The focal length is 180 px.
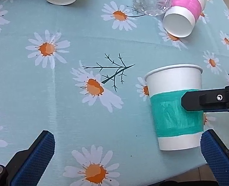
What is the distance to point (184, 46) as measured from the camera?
1.037 feet

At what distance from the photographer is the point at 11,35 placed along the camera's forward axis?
20.1 cm

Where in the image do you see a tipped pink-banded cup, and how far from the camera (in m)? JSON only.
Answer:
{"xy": [183, 10], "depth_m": 0.267}

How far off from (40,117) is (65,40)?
4.19 inches

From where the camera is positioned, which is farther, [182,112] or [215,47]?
[215,47]

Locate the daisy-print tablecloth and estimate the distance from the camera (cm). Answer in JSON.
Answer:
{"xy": [15, 61], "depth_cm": 19.4}

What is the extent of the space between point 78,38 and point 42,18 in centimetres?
6.2

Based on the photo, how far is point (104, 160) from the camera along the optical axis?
0.641 ft

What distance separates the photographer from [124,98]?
0.762 feet

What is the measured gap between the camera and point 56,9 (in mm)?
240

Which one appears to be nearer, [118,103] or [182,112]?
[182,112]

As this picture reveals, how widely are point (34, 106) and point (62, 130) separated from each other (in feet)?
0.13

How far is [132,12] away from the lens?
29.5 cm

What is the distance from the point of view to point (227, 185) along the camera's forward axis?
0.235 ft

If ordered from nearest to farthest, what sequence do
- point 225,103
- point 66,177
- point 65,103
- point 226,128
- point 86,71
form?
point 225,103 < point 66,177 < point 65,103 < point 86,71 < point 226,128

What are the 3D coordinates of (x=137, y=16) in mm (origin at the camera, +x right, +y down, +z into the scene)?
(38, -133, 297)

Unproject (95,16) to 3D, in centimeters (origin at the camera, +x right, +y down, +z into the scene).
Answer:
(-3.0, -11.6, 26.2)

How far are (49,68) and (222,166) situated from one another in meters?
0.20

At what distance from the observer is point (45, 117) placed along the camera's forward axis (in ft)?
0.62
